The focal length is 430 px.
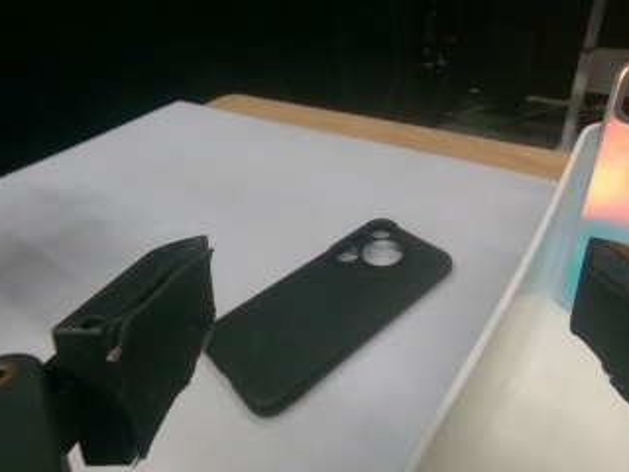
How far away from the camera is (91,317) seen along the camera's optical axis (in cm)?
6.6

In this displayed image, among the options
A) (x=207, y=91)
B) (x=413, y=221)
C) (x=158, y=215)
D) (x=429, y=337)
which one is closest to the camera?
(x=429, y=337)

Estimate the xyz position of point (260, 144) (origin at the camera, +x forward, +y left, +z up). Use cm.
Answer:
(49.8, 6.1, 10.5)

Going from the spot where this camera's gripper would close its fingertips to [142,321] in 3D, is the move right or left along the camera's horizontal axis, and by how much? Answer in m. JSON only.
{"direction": "left", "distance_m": 0.045}

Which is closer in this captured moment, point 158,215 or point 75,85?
point 158,215

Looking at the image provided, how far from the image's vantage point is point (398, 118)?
162.1 cm

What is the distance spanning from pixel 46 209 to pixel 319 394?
0.358m

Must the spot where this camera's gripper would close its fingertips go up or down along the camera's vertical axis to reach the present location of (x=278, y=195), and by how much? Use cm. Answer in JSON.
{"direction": "up", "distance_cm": 4.4}

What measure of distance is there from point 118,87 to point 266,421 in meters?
1.236

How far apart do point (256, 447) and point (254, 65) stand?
1.564m

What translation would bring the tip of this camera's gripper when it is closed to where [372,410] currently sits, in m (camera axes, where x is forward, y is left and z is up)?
(0.109, -0.012, -0.084)

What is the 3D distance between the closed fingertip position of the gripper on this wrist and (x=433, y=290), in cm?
18.3

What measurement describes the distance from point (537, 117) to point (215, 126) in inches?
69.11

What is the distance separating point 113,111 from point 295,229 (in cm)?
108.3

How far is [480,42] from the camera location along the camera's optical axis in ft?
5.936

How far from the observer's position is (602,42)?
4.676 ft

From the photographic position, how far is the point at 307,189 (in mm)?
406

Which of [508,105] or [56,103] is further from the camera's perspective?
[508,105]

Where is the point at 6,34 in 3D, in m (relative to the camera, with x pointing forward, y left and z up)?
(0.979, 0.665, 0.438)

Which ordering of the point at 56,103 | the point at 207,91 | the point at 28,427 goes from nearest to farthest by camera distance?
the point at 28,427 → the point at 56,103 → the point at 207,91

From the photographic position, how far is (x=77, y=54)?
111.0 centimetres

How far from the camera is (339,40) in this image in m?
1.465

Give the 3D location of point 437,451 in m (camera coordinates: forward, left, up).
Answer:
(0.120, -0.035, -0.062)

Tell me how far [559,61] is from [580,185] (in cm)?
178.8

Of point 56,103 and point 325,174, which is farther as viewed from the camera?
point 56,103

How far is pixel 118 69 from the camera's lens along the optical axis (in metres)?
1.213

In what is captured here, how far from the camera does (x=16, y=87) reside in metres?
1.019
